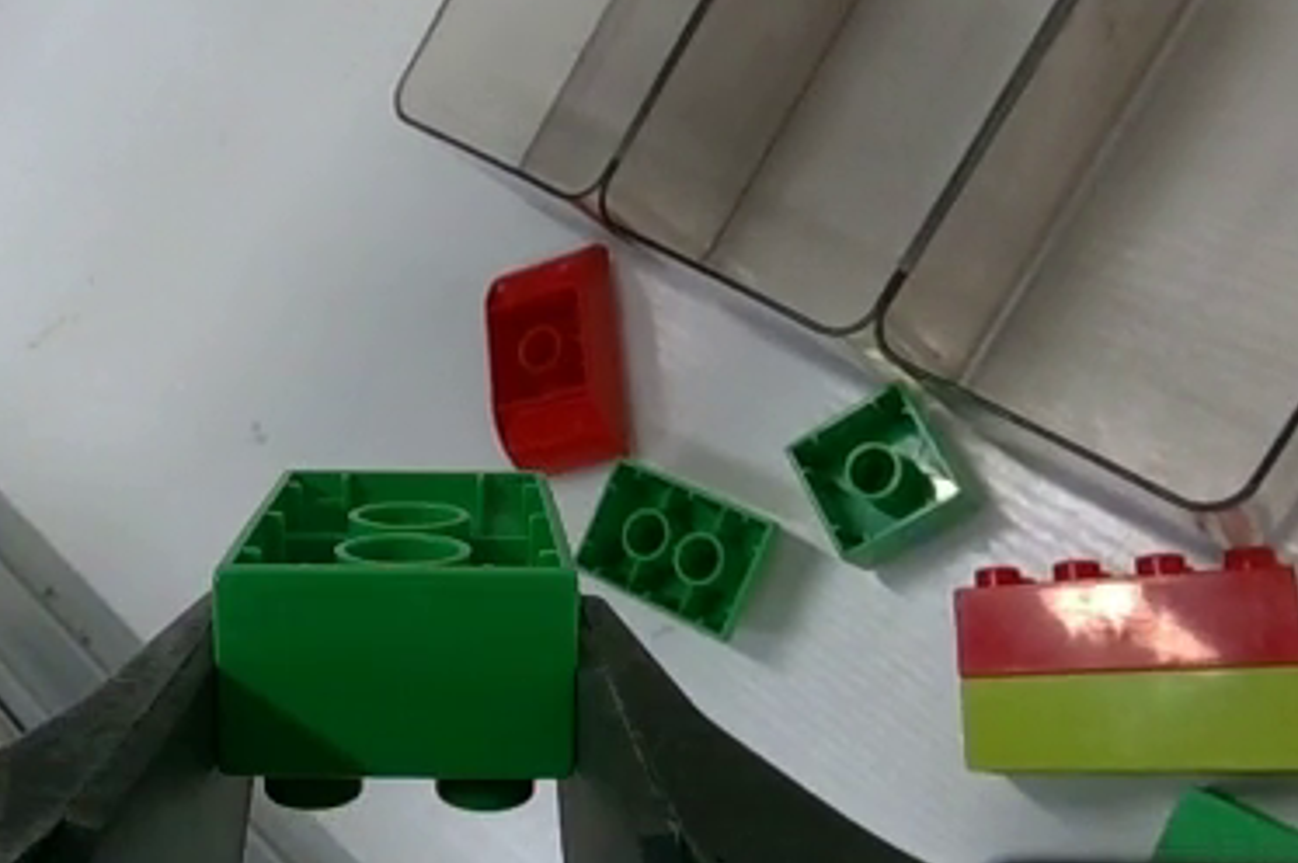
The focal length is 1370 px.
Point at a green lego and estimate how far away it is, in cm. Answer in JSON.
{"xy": [394, 607], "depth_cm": 12.1}
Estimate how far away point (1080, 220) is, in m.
0.32
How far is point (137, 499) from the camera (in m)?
0.48
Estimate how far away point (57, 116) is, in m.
0.56
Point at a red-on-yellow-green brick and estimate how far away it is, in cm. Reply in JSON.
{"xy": [1181, 718], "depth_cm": 25.9}
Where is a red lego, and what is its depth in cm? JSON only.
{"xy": [555, 328], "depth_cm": 37.8}
